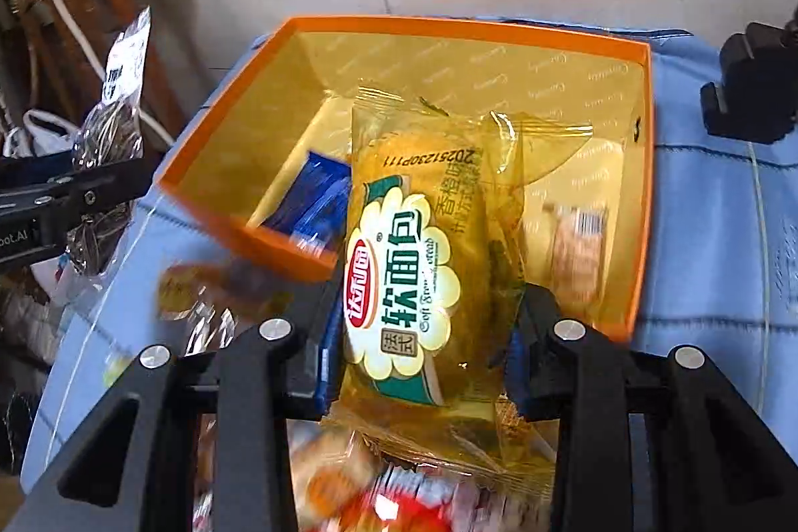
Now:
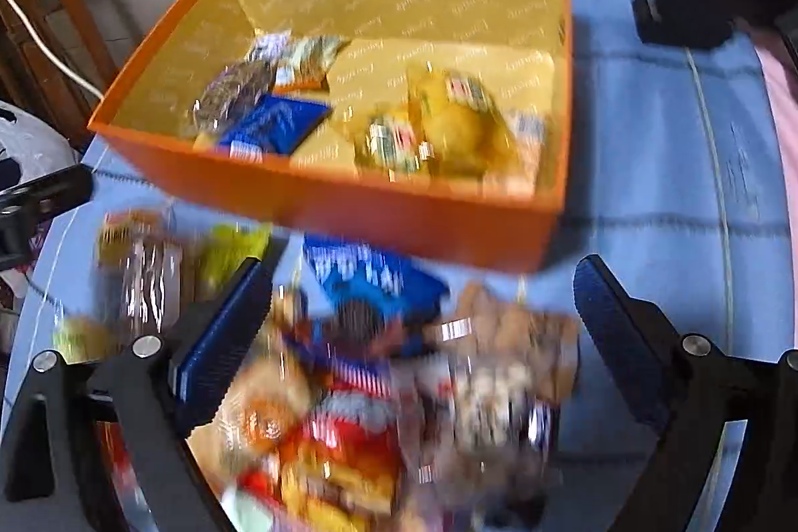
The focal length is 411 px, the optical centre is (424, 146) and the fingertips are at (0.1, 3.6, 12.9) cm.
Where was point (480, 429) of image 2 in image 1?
[527, 512]
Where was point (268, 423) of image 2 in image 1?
[332, 492]
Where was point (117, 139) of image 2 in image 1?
[183, 198]
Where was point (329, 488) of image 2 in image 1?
out of view
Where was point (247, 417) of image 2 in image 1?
[314, 486]
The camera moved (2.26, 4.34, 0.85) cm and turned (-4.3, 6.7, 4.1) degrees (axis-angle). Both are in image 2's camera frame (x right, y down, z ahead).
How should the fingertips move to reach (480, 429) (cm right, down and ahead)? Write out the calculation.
In image 1: (527, 512)
Lens distortion: too large to triangulate
Depth by eye ~ 16.0 cm
Right of the camera ~ 2.7 cm
Down from the camera ~ 13.4 cm
Offset = (right, down, depth) - fingertips = (2.7, 13.4, 16.0) - (0.1, 3.6, 12.9) = (2.6, 9.8, 3.1) cm
Between the fingers? no
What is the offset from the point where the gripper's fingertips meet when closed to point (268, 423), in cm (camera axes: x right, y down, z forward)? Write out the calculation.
In image 1: (332, 492)
Lens distortion: too large to triangulate
Depth by eye ~ 16.3 cm
Right of the camera ~ -7.9 cm
Down from the camera ~ 14.1 cm
Offset = (right, down, depth) - fingertips = (-7.9, 14.1, 16.3) - (0.1, 3.6, 12.9) = (-8.0, 10.5, 3.4) cm
Between the fingers? no
